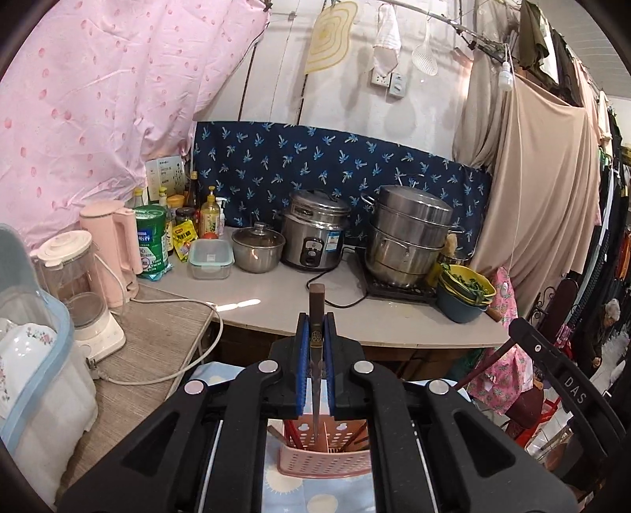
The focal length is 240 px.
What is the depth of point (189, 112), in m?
0.751
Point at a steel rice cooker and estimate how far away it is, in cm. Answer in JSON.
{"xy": [315, 233], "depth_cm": 82.0}
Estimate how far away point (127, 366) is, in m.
0.329
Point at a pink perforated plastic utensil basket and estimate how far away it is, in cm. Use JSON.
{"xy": [325, 457], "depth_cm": 24.0}
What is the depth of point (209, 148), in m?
0.960
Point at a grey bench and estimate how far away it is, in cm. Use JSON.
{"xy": [287, 299], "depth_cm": 71.8}
